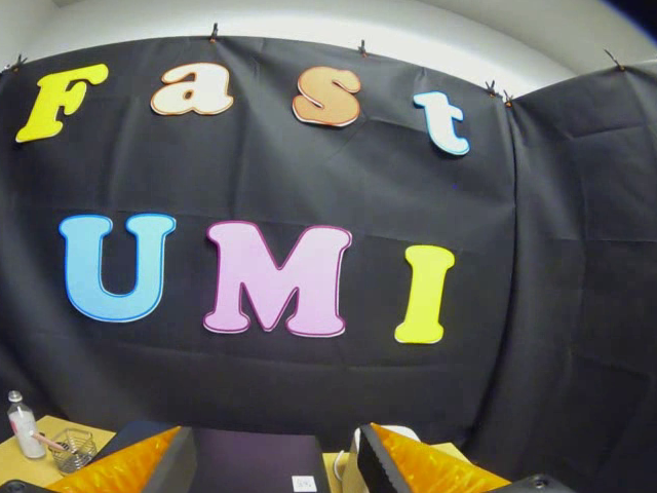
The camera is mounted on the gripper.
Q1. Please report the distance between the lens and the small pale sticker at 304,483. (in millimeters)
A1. Estimated at 322 mm.

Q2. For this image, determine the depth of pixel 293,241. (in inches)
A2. About 34.3 in.

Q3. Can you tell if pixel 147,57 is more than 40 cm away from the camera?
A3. Yes.

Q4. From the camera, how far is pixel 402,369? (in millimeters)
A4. Somewhere near 886 mm.

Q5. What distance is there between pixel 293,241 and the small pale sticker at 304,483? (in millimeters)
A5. I'd say 656 mm.

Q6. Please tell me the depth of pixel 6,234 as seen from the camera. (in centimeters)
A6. It's roughly 67.1 cm from the lens.

